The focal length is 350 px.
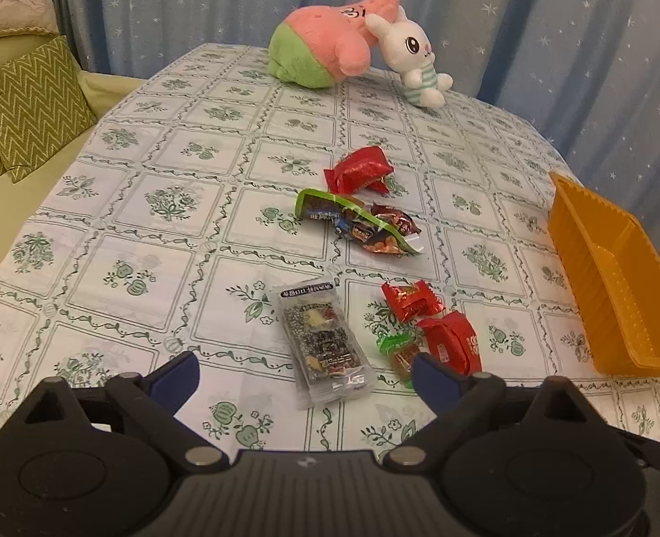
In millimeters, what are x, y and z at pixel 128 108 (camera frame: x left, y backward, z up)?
(262, -371, 213)

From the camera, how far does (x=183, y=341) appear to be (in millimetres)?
208

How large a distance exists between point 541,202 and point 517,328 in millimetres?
260

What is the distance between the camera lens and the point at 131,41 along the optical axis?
855mm

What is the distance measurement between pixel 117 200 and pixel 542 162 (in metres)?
0.66

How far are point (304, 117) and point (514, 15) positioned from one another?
65.9cm

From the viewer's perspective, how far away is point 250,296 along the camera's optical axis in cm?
24.0

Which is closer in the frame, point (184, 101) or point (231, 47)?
point (184, 101)

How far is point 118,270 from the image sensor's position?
22.7 centimetres

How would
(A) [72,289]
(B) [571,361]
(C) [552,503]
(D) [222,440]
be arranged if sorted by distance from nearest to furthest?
(C) [552,503] < (D) [222,440] < (A) [72,289] < (B) [571,361]

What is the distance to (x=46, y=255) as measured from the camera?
21.6 cm

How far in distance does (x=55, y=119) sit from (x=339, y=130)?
0.94 metres

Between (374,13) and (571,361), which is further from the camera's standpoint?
(374,13)

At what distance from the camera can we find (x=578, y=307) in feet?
1.02

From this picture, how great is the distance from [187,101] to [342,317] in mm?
371

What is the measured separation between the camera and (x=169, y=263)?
243 mm

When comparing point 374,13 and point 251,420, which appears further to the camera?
point 374,13

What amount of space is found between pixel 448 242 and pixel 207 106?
339 mm

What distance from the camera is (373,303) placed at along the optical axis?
0.860 feet

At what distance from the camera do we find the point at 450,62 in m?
0.67

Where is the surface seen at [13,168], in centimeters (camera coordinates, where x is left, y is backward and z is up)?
(90.2, -66.0, 29.5)

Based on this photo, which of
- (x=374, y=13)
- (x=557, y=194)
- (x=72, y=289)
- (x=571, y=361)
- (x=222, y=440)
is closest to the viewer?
(x=222, y=440)

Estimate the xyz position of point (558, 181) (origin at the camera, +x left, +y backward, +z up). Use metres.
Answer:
(-0.295, -0.369, 0.110)
